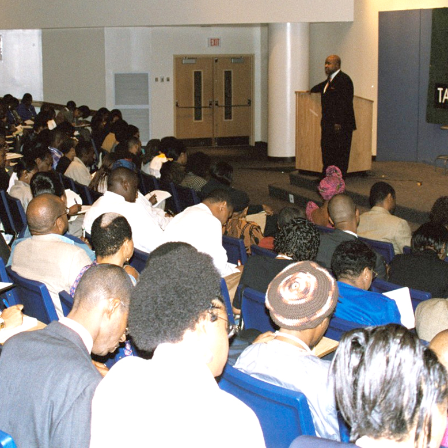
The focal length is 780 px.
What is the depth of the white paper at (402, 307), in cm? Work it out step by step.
Opposite edges: (397, 289), (408, 329)
Real size ≈ 21.0 cm
Apparent size = √((408 − 397)² + (329 − 289)²) = 41 px
Distance = focal length × real size / apparent size = 780 × 21.0 / 41 = 399.5 cm
